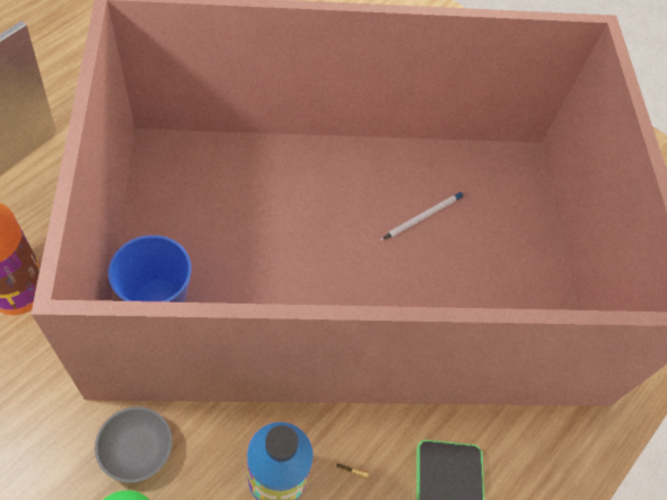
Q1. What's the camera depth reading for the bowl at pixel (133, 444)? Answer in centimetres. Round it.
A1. Close to 75 cm.

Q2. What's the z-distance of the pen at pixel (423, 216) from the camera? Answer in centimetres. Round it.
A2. It's about 93 cm away.

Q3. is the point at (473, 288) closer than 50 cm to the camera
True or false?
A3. false

